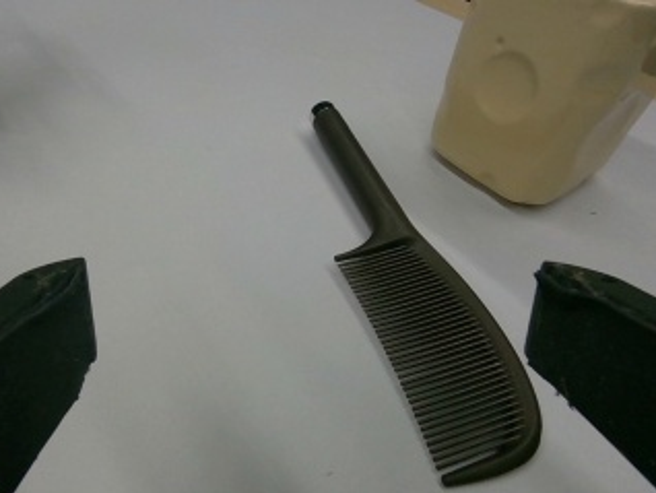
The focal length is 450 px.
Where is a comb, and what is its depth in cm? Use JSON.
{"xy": [465, 384], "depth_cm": 17.4}
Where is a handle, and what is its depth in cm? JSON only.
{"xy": [386, 217], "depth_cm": 22.4}
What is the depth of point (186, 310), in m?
0.20
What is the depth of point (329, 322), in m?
0.20
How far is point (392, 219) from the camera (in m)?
0.22
